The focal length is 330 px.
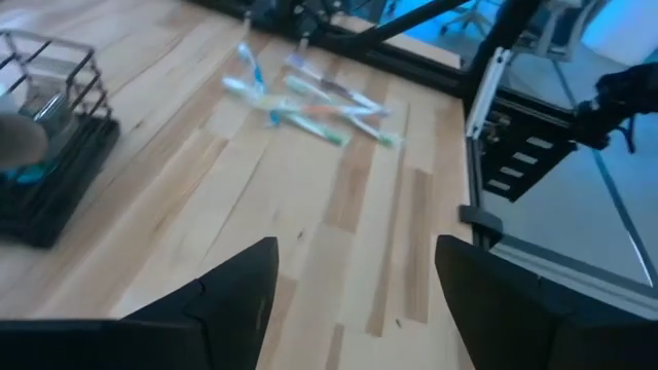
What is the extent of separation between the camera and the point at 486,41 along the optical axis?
1.794ft

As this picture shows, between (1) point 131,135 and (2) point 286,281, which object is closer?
(2) point 286,281

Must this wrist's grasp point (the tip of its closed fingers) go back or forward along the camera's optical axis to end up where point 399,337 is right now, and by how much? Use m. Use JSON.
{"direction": "forward", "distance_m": 0.195}

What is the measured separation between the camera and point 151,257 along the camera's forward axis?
295mm

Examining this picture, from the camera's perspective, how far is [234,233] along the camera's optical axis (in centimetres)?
33.0

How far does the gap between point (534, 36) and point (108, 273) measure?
2.562 meters

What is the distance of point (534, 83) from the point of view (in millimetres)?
2869

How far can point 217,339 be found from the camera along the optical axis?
6.1 cm

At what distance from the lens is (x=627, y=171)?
7.734 feet

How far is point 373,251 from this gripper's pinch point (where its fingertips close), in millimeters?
255

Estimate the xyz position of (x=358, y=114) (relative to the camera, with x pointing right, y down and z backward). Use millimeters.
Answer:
(40, -109, -492)

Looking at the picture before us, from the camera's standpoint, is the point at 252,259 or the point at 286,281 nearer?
the point at 252,259

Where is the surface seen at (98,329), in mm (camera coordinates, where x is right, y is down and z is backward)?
(-24, 15, -34)

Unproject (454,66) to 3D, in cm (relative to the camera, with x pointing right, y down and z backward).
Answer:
(26.0, -25.6, -69.5)

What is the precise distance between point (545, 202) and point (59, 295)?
217.6 cm

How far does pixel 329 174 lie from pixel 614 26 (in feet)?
15.137

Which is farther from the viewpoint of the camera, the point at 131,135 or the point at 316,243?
the point at 131,135

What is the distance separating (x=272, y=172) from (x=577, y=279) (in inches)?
70.30

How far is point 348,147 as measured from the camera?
17.89 inches

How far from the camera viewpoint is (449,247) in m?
0.097

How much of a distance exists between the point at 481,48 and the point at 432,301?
442 mm

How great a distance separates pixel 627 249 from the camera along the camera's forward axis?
1.809m

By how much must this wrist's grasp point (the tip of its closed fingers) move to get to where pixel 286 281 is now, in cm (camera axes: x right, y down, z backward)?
(-5.2, 6.8, -20.3)

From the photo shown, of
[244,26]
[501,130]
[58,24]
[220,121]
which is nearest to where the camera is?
[220,121]

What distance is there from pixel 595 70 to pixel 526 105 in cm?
393.2

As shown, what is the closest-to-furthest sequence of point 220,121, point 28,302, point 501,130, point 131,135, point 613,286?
point 28,302, point 131,135, point 220,121, point 501,130, point 613,286

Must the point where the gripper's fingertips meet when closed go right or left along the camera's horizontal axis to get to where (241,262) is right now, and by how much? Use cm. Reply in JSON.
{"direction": "left", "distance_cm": 3.3}
